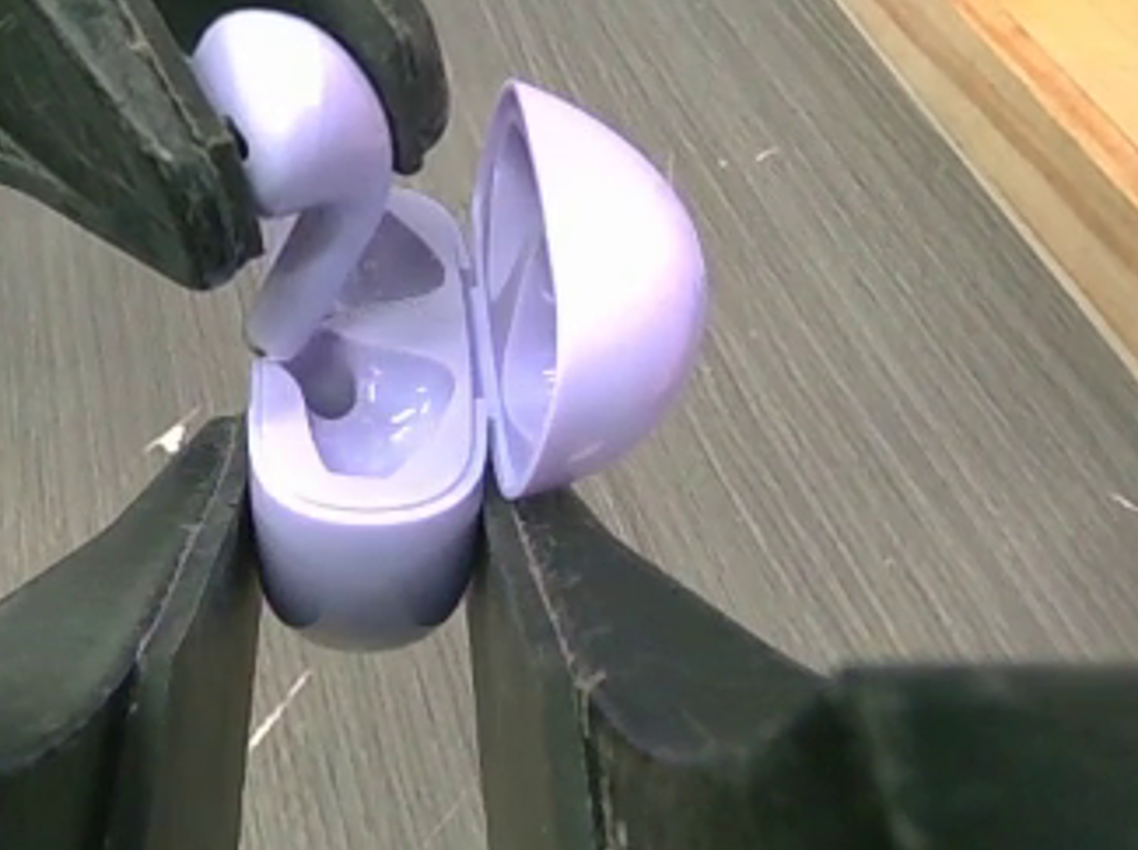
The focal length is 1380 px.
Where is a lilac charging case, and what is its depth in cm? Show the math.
Location: (523, 351)
Edges: (261, 549), (664, 180)
Size in the image = √((664 − 261)² + (549 − 180)²) = 546 px
Real size ≈ 4.6 cm
Depth = focal length × real size ÷ size in the image = 1380 × 4.6 ÷ 546 = 11.6 cm
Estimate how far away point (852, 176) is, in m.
0.501
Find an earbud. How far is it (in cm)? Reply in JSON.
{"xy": [299, 99], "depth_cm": 10.3}
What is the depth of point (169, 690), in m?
0.086
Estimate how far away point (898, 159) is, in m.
0.506
